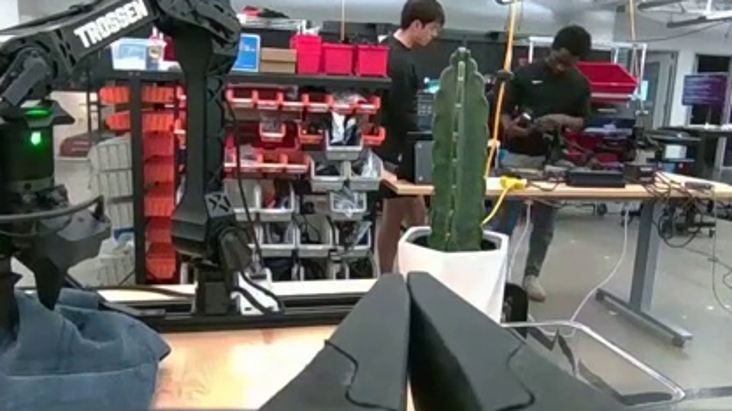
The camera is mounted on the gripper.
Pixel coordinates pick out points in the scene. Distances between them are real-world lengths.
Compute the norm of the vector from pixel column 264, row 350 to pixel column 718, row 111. 18.9 ft
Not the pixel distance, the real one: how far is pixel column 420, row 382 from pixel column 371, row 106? 7.6 ft
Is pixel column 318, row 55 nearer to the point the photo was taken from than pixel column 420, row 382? no
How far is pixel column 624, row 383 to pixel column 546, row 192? 2.9 ft
